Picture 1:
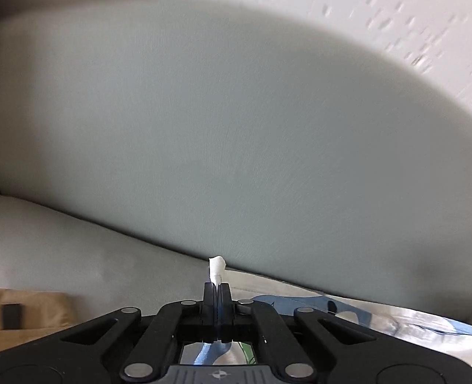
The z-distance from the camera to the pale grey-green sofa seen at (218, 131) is 29 cm.
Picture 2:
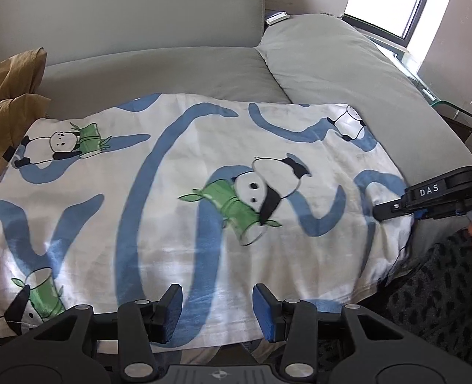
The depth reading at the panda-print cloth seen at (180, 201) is 22 cm.
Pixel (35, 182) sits 21 cm from the camera.
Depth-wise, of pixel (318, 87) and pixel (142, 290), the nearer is pixel (142, 290).
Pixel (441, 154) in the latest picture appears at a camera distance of 34 cm.
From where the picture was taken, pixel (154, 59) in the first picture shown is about 28 cm away.
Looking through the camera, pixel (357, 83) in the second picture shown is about 44 cm away.
